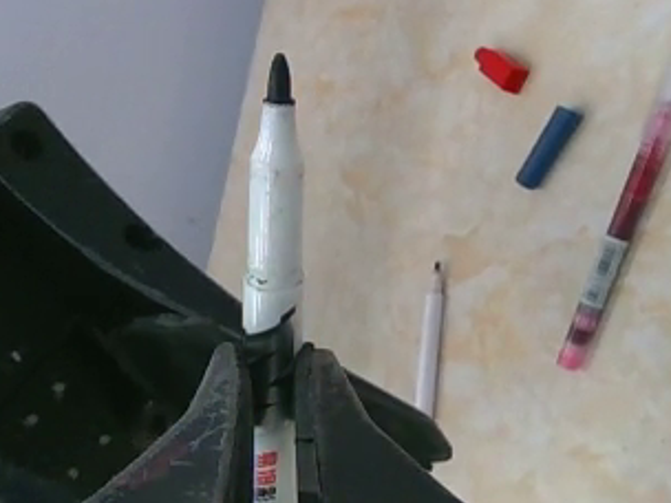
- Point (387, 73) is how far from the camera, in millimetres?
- 534 mm.
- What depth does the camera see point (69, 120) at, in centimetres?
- 72.2 cm from the camera.
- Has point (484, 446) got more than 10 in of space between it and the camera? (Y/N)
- Y
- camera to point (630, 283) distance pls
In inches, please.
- The camera is 13.9 in from point (630, 283).
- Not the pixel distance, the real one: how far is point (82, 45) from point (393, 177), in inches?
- That's roughly 13.6 in.
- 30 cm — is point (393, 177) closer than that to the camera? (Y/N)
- N
